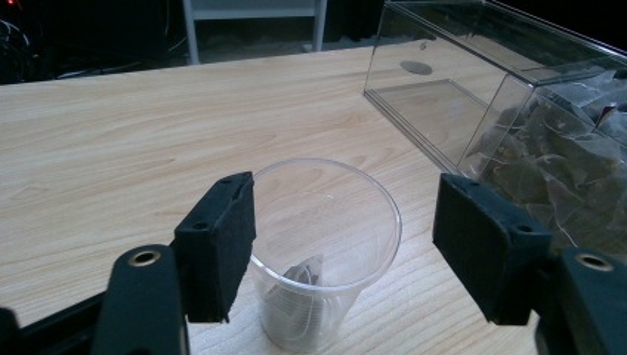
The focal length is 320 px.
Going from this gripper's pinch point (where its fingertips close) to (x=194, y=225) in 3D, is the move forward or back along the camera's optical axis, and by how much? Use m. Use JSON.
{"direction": "back", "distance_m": 0.042}

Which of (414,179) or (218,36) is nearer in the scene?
(414,179)

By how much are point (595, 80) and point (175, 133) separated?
352 millimetres

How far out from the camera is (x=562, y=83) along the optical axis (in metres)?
0.23

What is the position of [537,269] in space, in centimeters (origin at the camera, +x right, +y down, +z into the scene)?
(4.8, 2.0, 6.9)

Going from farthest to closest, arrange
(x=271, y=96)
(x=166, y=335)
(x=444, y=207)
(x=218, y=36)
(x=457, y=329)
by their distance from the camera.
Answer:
1. (x=218, y=36)
2. (x=271, y=96)
3. (x=457, y=329)
4. (x=444, y=207)
5. (x=166, y=335)

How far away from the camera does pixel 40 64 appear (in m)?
1.37

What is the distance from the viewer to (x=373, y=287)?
0.21 meters

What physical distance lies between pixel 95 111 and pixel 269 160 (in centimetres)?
18.5

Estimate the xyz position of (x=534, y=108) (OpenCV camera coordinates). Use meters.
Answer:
(0.157, -0.049, 0.226)

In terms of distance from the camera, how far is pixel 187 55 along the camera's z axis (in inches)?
66.31

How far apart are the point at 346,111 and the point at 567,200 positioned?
223 millimetres

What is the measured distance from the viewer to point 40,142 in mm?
276

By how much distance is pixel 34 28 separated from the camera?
4.406ft

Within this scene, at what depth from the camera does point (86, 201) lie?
0.24 m

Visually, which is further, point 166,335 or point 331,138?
point 331,138

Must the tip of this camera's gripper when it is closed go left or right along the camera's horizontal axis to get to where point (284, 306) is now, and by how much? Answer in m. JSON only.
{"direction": "left", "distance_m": 0.021}

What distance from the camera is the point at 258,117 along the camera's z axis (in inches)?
13.44

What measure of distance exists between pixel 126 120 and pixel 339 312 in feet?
0.92

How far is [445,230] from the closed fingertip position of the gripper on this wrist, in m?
0.04

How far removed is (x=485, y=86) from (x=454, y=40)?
49 mm

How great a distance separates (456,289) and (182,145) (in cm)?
25.4

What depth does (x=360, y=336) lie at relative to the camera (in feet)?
0.62

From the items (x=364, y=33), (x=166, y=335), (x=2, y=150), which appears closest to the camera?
(x=166, y=335)

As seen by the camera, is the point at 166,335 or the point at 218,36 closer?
the point at 166,335

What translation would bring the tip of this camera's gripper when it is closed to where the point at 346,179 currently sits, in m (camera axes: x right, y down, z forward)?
(0.007, -0.007, 0.045)

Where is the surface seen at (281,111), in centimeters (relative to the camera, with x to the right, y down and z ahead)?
(-3.5, -7.3, 35.5)
